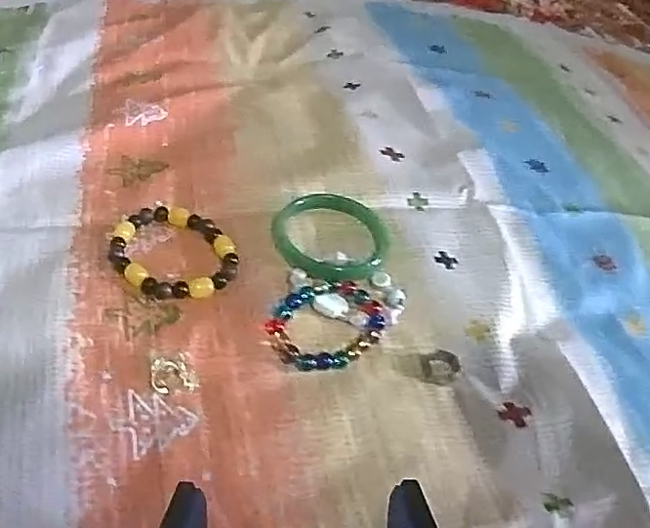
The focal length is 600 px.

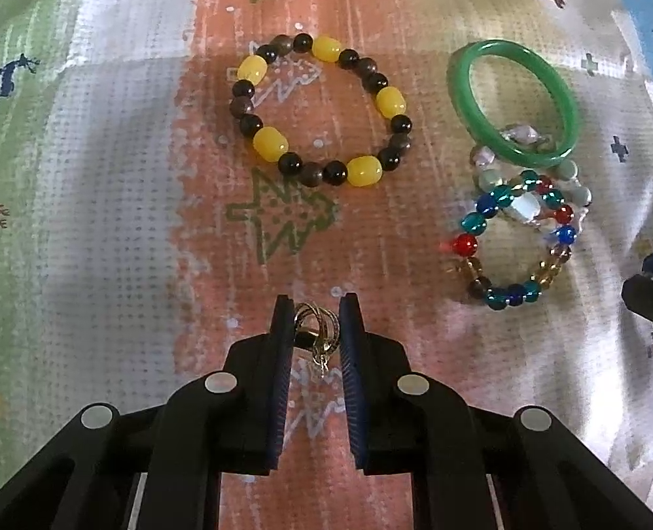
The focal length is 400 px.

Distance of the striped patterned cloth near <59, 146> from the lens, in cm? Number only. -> 14.2
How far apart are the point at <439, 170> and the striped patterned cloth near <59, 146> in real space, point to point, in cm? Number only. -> 16.7
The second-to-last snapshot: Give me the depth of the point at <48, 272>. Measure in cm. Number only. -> 32.6
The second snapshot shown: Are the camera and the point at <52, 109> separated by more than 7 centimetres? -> Yes
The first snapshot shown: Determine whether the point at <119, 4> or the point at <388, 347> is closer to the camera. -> point at <388, 347>
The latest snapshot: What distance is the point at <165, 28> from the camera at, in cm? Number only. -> 16.0
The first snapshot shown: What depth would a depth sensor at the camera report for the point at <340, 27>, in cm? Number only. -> 63.8
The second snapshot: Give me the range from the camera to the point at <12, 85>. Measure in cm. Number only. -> 14.2
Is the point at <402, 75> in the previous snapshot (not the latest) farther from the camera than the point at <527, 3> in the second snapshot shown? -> Yes
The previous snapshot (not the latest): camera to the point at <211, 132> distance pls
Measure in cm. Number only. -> 45.5
